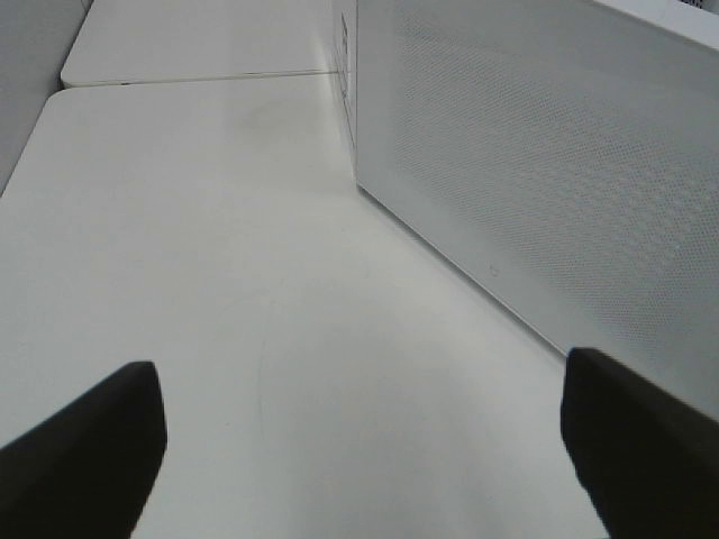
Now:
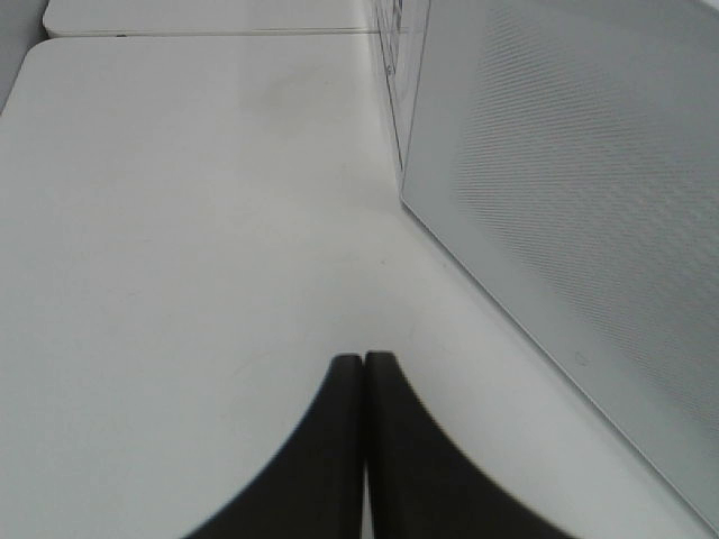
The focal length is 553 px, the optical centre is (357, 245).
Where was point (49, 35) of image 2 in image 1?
[65, 86]
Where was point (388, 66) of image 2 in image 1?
[343, 91]
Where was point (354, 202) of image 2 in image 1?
[319, 190]
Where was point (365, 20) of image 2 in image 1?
[326, 64]
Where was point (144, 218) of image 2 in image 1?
[146, 209]
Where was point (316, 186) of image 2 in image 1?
[287, 181]
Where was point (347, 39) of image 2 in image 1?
[312, 79]
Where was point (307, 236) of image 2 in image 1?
[281, 215]
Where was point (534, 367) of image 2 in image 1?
[466, 295]
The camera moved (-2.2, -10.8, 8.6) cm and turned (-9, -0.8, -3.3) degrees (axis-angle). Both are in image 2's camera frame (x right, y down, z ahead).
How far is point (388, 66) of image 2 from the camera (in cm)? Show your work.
Match in image 1: (343, 91)
Lens distortion: small
Without the rotation = (343, 91) rotated by (9, 0.8, 3.3) degrees = (362, -8)
Parallax in y = -8 - 66 = -74 px
Pixels from centre = -8 - 245 = -253 px
Depth = (focal length × move down - pixels from centre × move ahead) / parallax = (553 × (-10.8) - (-253) × 8.6) / (-74) = (-5972.4 - (-2175.8)) / (-74) = -3796.6 / (-74) = 51.3 cm
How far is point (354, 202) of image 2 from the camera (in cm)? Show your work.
Match in image 1: (319, 190)
Lens distortion: small
Without the rotation = (319, 190) rotated by (9, 0.8, 3.3) degrees = (332, 98)
Parallax in y = 98 - 202 = -104 px
Pixels from centre = 98 - 245 = -147 px
Depth = (focal length × move down - pixels from centre × move ahead) / parallax = (553 × (-10.8) - (-147) × 8.6) / (-104) = (-5972.4 - (-1264.2)) / (-104) = -4708.2 / (-104) = 45.3 cm
